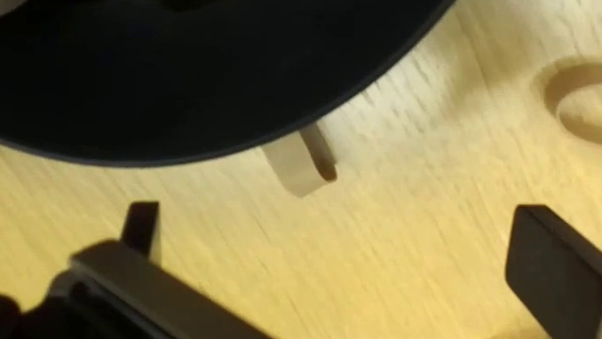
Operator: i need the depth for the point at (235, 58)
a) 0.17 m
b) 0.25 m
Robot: a
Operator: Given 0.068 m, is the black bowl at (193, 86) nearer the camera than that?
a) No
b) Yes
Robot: a
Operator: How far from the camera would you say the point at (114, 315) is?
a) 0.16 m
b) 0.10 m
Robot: b
